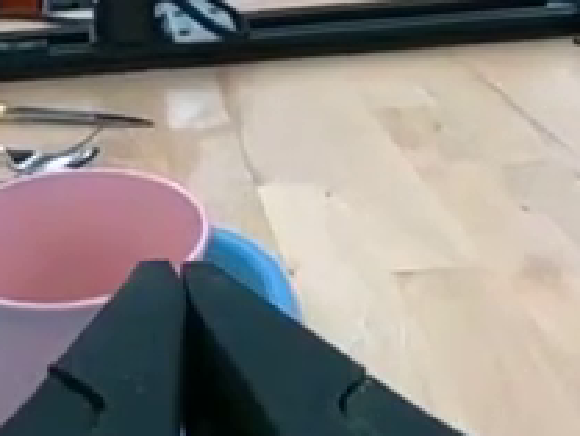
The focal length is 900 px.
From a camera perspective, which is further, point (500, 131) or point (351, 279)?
point (500, 131)

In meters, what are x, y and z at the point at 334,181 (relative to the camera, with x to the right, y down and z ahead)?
(0.022, -0.020, 0.510)

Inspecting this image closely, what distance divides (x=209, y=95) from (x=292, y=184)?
0.459ft

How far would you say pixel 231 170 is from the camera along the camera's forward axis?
520 mm

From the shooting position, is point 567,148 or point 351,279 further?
point 567,148

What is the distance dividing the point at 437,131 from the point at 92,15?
295 millimetres

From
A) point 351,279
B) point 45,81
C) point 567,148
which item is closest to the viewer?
point 351,279

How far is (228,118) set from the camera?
583 millimetres

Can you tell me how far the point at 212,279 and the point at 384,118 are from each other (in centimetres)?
49.7

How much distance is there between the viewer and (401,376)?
0.370 m

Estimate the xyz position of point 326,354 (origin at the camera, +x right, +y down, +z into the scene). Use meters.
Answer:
(0.003, 0.011, 0.080)

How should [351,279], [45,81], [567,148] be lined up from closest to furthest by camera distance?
1. [351,279]
2. [567,148]
3. [45,81]

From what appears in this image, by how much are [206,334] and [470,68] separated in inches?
23.84

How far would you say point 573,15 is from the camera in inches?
28.58

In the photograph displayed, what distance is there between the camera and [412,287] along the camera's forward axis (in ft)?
1.390

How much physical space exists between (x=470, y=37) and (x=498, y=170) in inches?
8.43

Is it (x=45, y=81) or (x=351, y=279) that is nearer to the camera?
(x=351, y=279)

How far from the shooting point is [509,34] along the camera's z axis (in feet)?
2.358

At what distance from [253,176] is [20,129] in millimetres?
165

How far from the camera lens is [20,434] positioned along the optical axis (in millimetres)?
63

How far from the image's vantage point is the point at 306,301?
1.350 feet

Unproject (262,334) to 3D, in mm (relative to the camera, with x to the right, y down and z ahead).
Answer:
(-3, 10, 84)

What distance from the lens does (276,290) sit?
378 mm
